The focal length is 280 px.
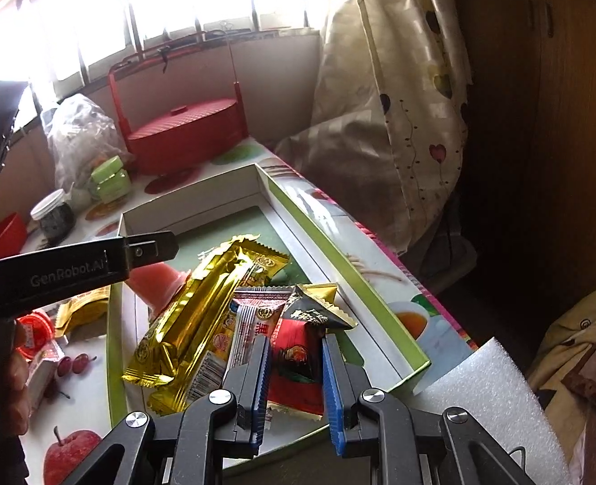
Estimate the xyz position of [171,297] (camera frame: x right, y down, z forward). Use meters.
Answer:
(-0.076, 0.032, 0.151)

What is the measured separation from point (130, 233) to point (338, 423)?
0.843ft

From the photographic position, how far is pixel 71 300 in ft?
0.60

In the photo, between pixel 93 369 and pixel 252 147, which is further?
pixel 252 147

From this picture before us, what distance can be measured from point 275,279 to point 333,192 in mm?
442

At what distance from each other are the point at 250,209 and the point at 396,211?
0.36 m

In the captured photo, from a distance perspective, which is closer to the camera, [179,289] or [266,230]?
[179,289]

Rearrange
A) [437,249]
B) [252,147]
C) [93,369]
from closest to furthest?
[93,369], [252,147], [437,249]

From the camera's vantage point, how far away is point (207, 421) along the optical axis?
62mm

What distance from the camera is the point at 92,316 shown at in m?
0.18

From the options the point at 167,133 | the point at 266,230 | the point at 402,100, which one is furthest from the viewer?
the point at 402,100

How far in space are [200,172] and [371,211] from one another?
1.152 feet

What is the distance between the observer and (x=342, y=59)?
1.848 feet

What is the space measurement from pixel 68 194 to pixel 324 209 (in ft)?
1.38

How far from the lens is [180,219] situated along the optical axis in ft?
0.88

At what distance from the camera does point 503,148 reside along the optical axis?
0.55 meters

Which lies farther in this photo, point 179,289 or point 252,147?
point 252,147

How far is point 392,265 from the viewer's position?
0.19 meters

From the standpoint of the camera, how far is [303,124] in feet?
2.26

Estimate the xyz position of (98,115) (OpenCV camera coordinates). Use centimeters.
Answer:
(-35.4, -24.1, 36.5)

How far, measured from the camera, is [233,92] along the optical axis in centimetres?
57.6

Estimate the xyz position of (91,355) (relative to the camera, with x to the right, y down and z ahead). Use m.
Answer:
(-0.158, 0.082, 0.154)

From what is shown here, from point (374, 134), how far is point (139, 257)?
523mm
